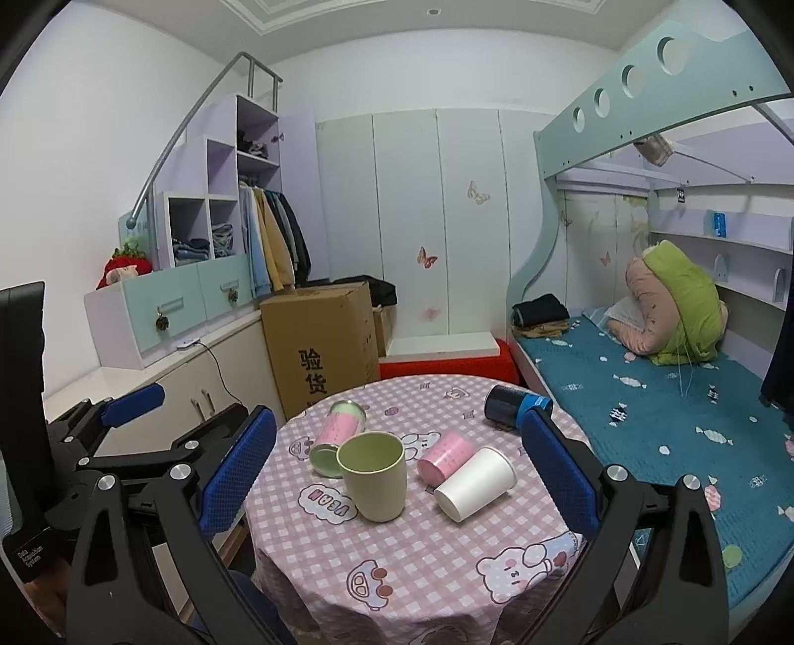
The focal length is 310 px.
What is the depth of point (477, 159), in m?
1.629
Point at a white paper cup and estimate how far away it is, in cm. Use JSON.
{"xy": [486, 476], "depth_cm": 32.4}
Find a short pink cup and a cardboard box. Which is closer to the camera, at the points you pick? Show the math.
Short pink cup: pixel (450, 451), depth ≈ 38.4 cm
Cardboard box: pixel (384, 316), depth ≈ 175.2 cm
Compare the depths: 38.4 < 175.2
Closer: short pink cup
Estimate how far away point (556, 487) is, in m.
0.078
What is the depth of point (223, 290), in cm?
118.4
